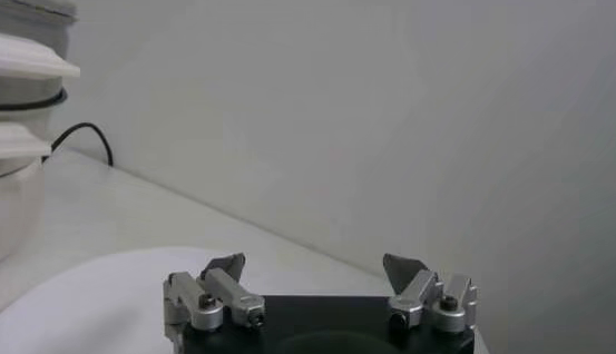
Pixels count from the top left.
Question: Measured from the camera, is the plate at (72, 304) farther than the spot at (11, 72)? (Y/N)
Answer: Y.

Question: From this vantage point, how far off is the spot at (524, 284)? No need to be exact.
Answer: About 50 centimeters from the camera.

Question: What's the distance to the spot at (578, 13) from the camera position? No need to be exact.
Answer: It's roughly 43 centimeters from the lens.

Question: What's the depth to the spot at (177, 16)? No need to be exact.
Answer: It's about 55 centimeters away.

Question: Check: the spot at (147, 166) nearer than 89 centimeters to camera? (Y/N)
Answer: Y.

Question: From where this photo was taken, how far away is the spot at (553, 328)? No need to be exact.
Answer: Looks like 50 centimeters.

